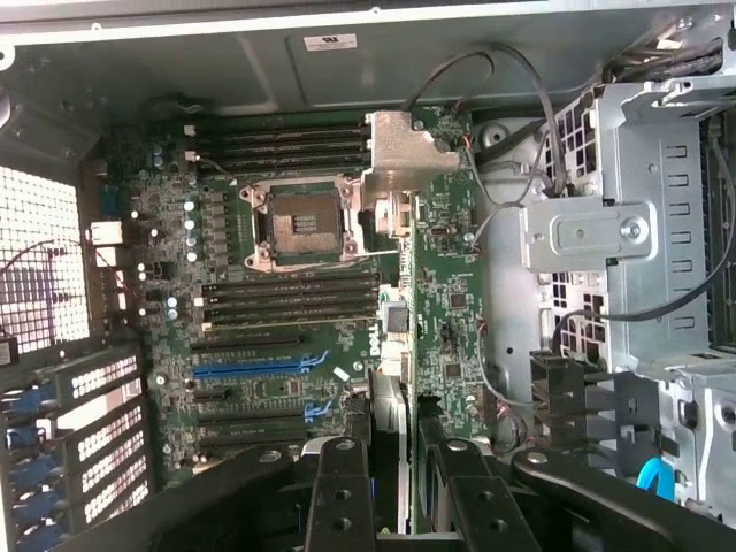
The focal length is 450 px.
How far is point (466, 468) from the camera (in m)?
0.098
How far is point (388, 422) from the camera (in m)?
0.139
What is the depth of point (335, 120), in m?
0.370
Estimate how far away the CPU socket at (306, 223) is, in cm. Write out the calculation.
Actual size: about 8.5 cm
Edge pixels: (252, 227), (356, 220)
Size in the image = sqrt((356 - 252)^2 + (227 - 220)^2) = 104 px
Distance from the camera = focal length * actual size / size in the image = 450 * 8.5 / 104 = 36.8 cm
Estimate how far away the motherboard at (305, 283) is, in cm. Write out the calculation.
Actual size: about 28.4 cm
Edge pixels: (135, 308), (476, 259)
Size in the image = sqrt((476 - 135)^2 + (308 - 259)^2) = 345 px
Distance from the camera = focal length * actual size / size in the image = 450 * 28.4 / 345 = 37.0 cm
